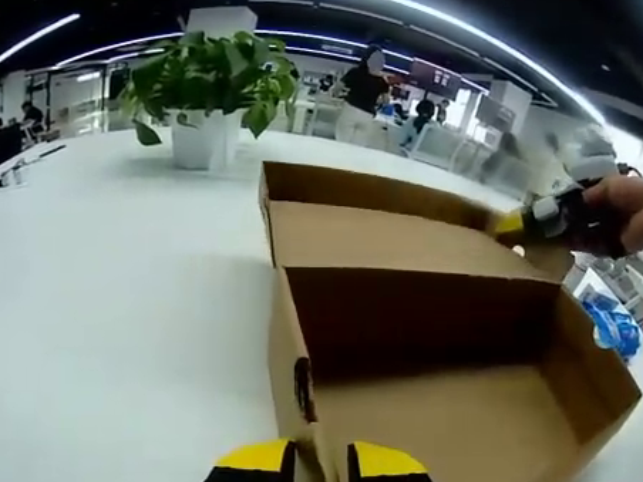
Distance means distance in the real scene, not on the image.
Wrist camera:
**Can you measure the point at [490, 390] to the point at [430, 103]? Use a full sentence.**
The direct distance between the point at [490, 390] and the point at [430, 103] works out to 2919 mm.

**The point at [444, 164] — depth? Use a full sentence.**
The camera is separated from the point at [444, 164] by 2648 mm.

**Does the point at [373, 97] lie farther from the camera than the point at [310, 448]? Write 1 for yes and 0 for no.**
1

